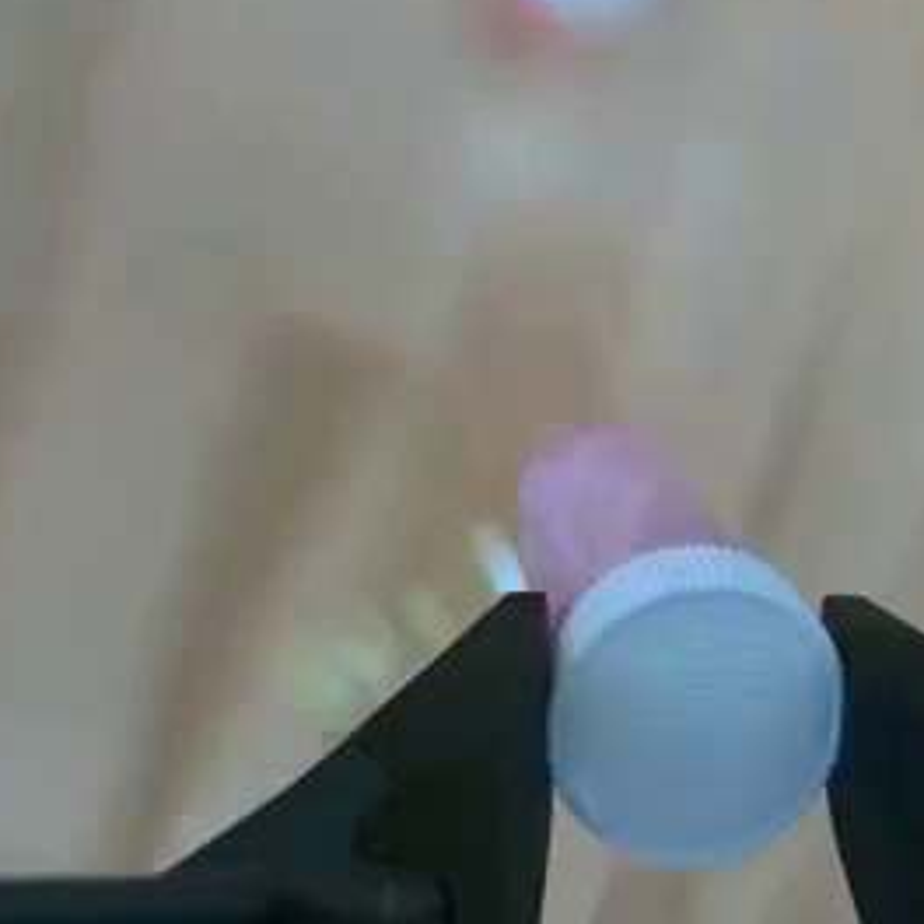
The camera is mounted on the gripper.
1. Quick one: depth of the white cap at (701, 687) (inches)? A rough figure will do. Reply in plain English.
From where the picture was taken, the white cap at (701, 687) is about 3 inches away.
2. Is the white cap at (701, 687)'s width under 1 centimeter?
no
